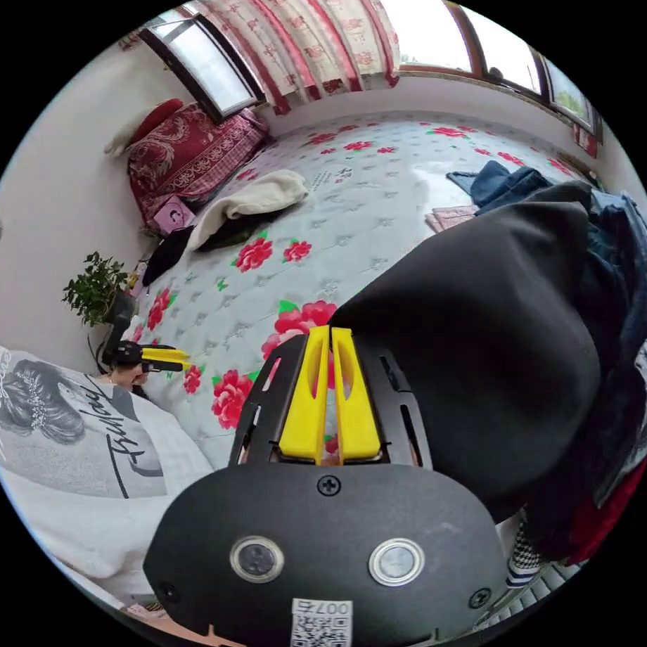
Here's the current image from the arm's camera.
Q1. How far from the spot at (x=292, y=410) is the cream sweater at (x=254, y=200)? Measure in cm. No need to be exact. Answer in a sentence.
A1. In the real scene, the cream sweater at (x=254, y=200) and the spot at (x=292, y=410) are separated by 58 centimeters, point to point.

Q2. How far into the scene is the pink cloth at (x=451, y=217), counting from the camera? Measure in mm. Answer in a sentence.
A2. Relative to the camera, the pink cloth at (x=451, y=217) sits at a depth of 315 millimeters.

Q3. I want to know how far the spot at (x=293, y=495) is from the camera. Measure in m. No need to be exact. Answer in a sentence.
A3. From the viewpoint of this photo, the spot at (x=293, y=495) is 0.04 meters away.

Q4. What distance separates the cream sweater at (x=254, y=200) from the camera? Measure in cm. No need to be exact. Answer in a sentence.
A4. Relative to the camera, the cream sweater at (x=254, y=200) sits at a depth of 47 centimeters.

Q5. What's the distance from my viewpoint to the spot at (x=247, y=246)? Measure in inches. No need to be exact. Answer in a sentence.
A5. The depth of the spot at (x=247, y=246) is 20 inches.

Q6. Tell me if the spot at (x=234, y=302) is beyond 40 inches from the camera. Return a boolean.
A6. False

